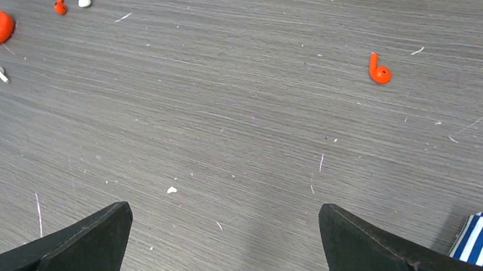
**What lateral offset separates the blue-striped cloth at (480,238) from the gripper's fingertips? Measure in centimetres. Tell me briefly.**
I'd say 17.8 cm to the right.

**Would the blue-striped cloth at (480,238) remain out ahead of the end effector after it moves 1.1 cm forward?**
Yes

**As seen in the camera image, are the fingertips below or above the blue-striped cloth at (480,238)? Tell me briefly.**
In the camera image, the fingertips are above the blue-striped cloth at (480,238).

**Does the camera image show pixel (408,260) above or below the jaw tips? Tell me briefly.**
Pixel (408,260) appears below the jaw tips in the camera image.

